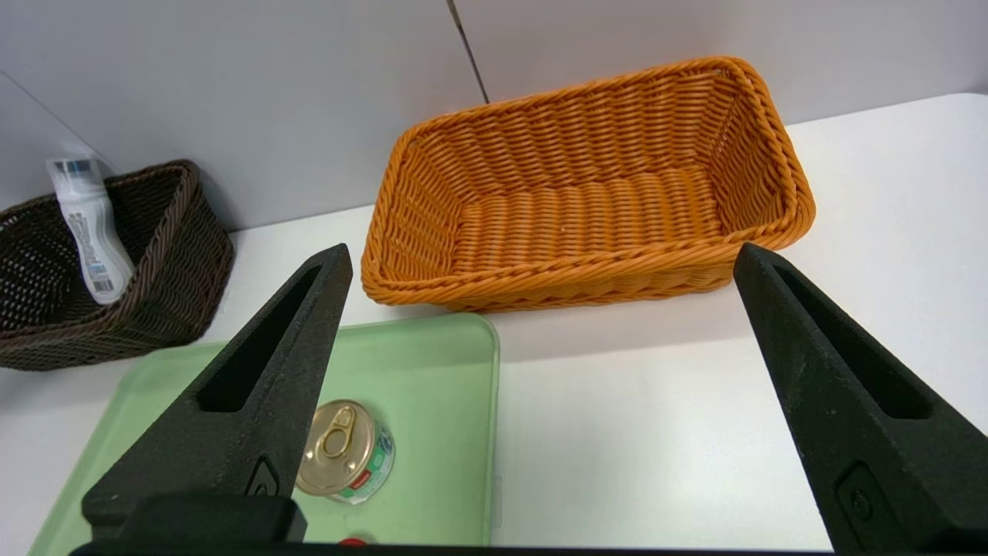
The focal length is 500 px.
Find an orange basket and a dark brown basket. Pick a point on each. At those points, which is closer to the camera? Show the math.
Orange basket: at (577, 195), depth ≈ 45.7 cm
Dark brown basket: at (63, 330), depth ≈ 40.9 cm
Depths: 40.9 < 45.7
Answer: dark brown basket
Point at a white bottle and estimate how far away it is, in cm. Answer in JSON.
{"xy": [80, 191], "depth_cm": 49.2}
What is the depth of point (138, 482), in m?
0.061
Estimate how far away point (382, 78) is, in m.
0.430
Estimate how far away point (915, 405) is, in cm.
7.5
